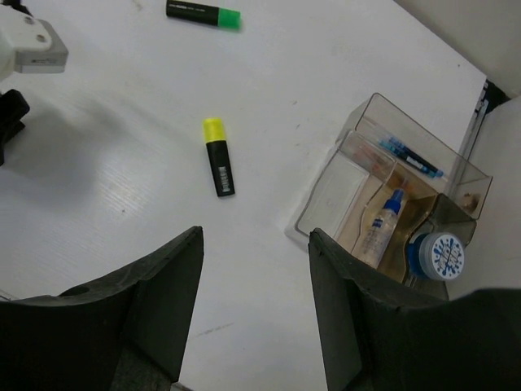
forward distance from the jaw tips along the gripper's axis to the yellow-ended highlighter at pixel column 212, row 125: 10in
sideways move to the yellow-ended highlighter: 3in to the left
